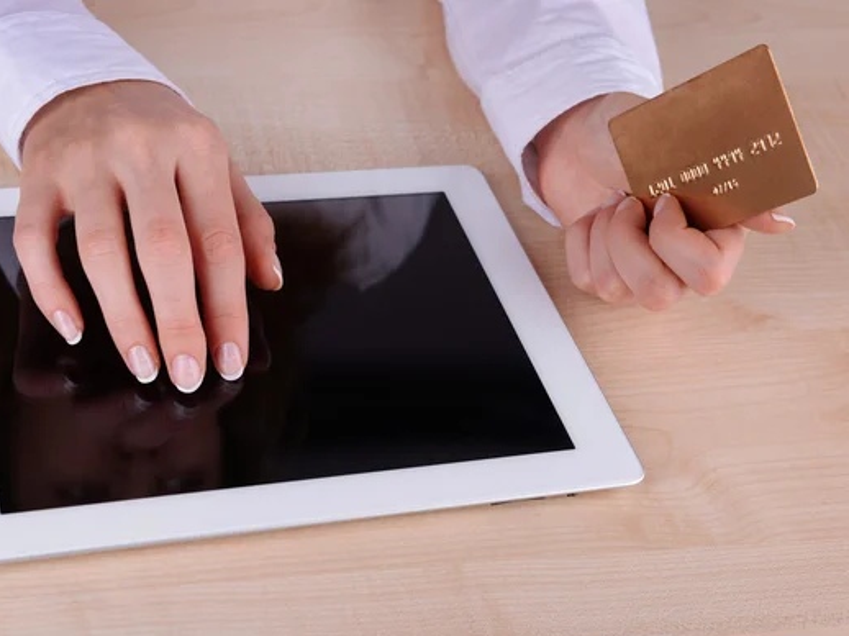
Question: The tablet computer seen at x=312, y=397 from the gold credit card seen at x=718, y=145, distance in cm?
Answer: 16.7 centimeters

Question: depth of the gold credit card seen at x=718, y=145
Use cm.
Answer: About 59.6 centimeters from the camera.

Question: Work out which of the spot at pixel x=53, y=7 and the spot at pixel x=766, y=159 is closer to the camera.
Answer: The spot at pixel x=766, y=159 sits closer.

Question: I want to know how far the tablet computer seen at x=312, y=397 is from the camera. Use cm.
Answer: 60.8 centimeters from the camera.

